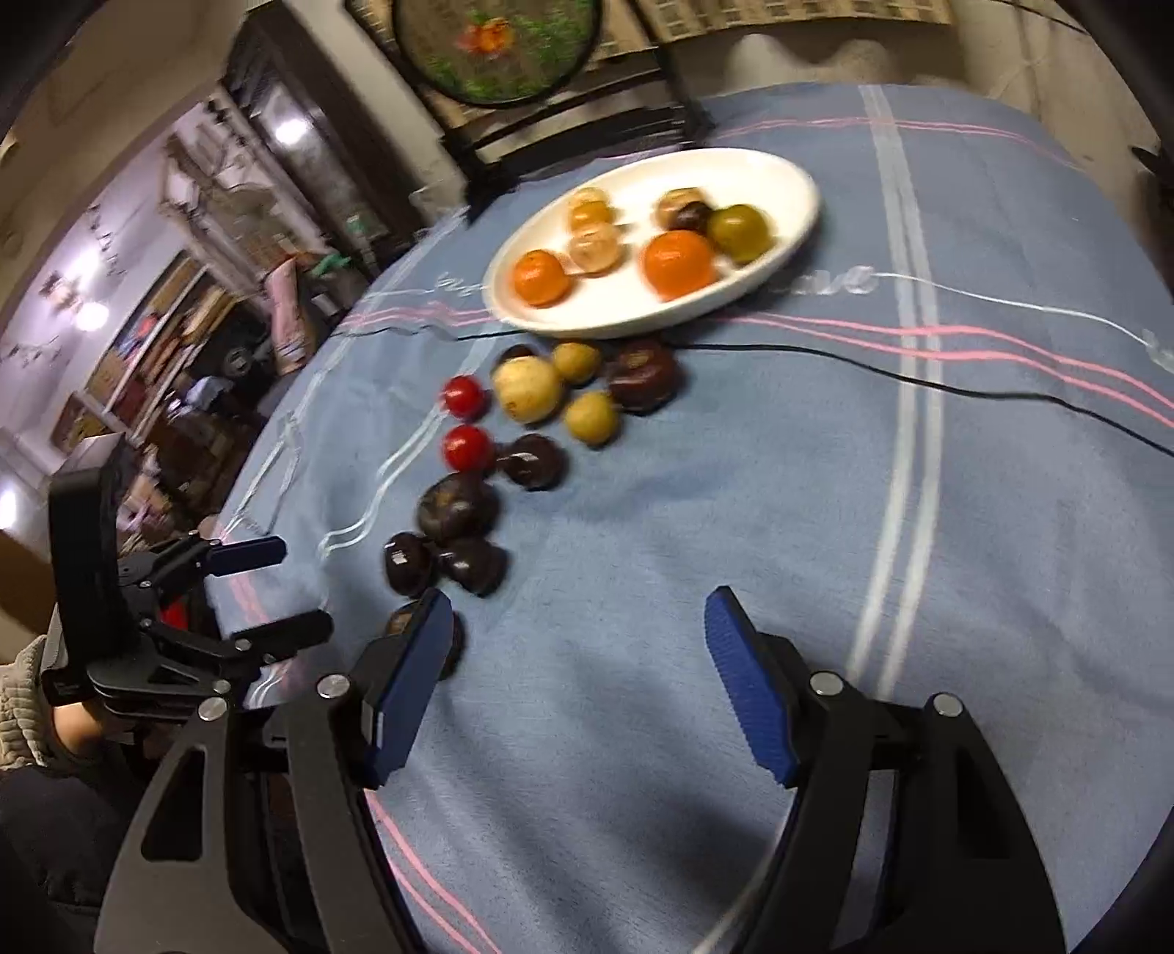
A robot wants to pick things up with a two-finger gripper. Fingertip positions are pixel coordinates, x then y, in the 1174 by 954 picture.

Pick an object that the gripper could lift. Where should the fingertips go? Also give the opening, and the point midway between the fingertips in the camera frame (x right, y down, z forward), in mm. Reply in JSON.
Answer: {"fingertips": [[406, 525], [502, 518]], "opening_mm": 75, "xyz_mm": [-73, 24, 241]}

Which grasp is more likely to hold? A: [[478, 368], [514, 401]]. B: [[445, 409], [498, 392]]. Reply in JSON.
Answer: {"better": "B", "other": "slips"}

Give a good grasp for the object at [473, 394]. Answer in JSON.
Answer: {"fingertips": [[445, 429], [495, 377]]}

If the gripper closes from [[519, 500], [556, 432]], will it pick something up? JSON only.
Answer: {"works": true}

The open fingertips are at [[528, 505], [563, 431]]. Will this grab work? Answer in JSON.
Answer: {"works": false, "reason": "blocked"}

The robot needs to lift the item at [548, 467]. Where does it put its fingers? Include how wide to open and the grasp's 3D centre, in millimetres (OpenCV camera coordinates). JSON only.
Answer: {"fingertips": [[524, 501], [547, 432]], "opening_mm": 43, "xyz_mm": [-24, -7, 238]}

